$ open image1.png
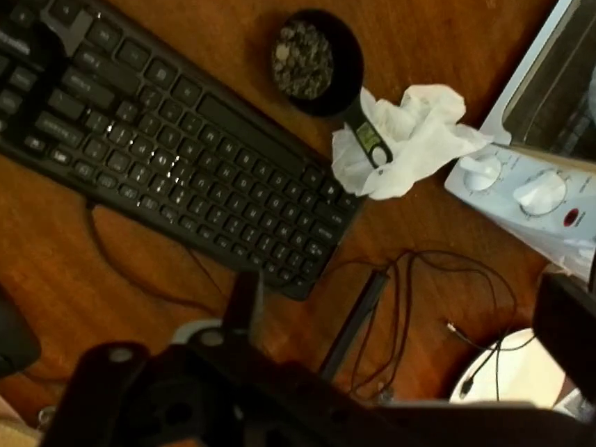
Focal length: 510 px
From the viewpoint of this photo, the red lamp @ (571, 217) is 0.41 metres away.
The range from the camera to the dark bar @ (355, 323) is 0.52 metres.
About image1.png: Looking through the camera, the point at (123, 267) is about 0.45 metres away.
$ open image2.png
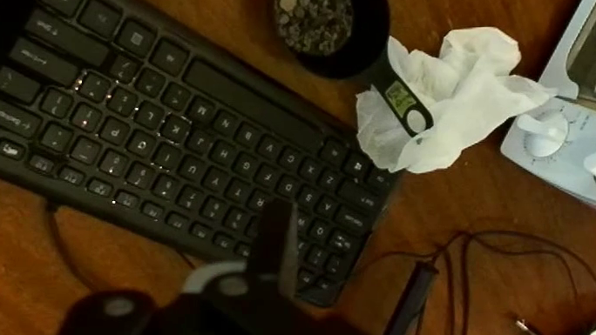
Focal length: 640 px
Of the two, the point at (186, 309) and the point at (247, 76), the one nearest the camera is the point at (186, 309).
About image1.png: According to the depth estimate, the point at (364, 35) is 0.47 metres from the camera.
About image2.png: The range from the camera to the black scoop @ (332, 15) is 0.46 metres.
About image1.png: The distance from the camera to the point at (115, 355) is 0.10 metres.
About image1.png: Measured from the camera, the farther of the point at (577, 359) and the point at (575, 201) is the point at (575, 201).
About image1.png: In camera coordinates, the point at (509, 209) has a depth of 0.46 metres.
